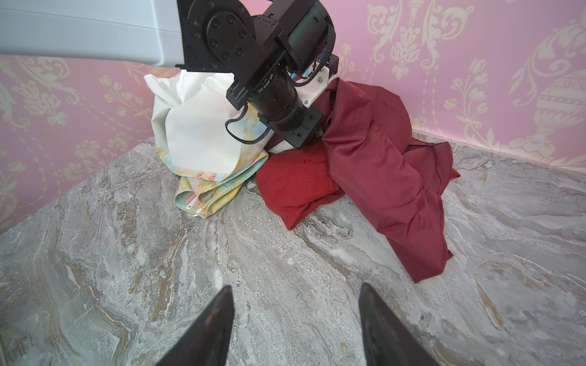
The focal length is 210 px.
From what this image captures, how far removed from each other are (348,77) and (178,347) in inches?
23.00

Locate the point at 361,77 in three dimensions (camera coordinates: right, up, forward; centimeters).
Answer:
(16.8, 23.6, 51.6)

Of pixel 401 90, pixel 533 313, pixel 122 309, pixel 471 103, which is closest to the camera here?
pixel 533 313

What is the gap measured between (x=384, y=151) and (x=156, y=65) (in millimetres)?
336

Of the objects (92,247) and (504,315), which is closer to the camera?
(504,315)

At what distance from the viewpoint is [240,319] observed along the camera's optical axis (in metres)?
0.281

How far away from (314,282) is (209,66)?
0.285m

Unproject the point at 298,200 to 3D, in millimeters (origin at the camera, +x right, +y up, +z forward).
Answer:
(7, -35, 338)

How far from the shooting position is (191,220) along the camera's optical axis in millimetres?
393

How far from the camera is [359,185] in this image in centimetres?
31.6

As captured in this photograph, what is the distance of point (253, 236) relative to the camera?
0.358 meters

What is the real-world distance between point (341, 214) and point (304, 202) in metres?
0.078

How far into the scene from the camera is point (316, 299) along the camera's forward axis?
28.7cm

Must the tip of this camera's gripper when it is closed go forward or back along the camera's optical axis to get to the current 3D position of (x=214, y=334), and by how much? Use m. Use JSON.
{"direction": "back", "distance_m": 0.022}

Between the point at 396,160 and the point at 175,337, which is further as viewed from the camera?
the point at 396,160

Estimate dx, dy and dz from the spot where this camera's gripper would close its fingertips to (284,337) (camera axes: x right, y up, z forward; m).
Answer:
(-0.011, -0.141, 0.169)

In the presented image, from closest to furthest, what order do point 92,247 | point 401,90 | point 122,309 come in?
point 122,309
point 92,247
point 401,90

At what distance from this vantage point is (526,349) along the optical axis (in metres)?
0.233

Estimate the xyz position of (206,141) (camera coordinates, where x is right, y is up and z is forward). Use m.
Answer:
(-0.175, 0.068, 0.409)

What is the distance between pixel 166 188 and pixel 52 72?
34.5 cm

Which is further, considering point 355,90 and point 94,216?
point 94,216

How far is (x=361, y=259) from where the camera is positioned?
1.034ft

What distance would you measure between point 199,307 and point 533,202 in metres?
0.559

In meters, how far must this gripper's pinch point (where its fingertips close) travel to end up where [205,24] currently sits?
0.201

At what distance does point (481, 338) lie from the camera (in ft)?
0.798

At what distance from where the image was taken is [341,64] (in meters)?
0.526

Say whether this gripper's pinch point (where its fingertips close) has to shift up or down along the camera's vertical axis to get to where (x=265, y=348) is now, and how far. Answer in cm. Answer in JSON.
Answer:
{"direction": "down", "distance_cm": 15.0}
